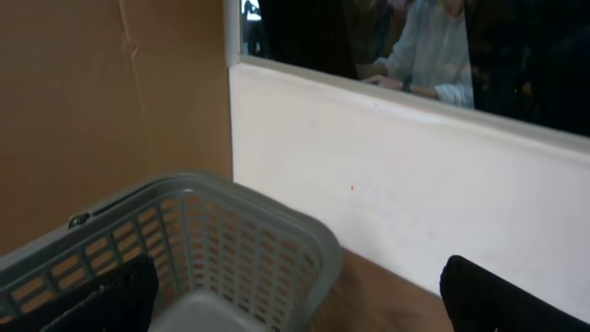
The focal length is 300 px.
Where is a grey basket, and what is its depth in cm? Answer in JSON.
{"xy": [246, 256], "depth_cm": 46.8}
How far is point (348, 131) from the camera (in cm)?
60.0
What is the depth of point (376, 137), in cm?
57.3
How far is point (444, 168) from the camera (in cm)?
52.4
